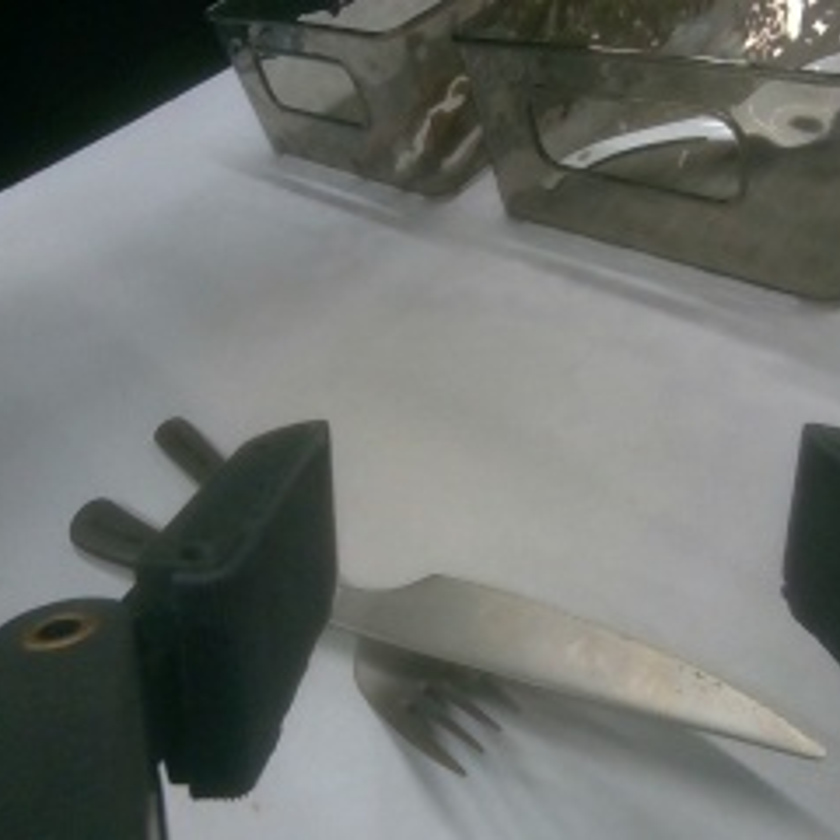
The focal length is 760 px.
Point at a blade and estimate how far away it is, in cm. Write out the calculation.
Location: (463, 621)
Edge pixels: (575, 694), (595, 624)
Size in the image = sqrt((595 - 575)^2 + (694 - 624)^2) = 73 px
True size ≈ 1.6 cm
Depth = focal length * true size / size in the image = 760 * 1.6 / 73 = 16.7 cm
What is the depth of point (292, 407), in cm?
27.4
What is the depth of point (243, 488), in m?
0.082
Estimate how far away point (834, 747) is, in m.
0.158
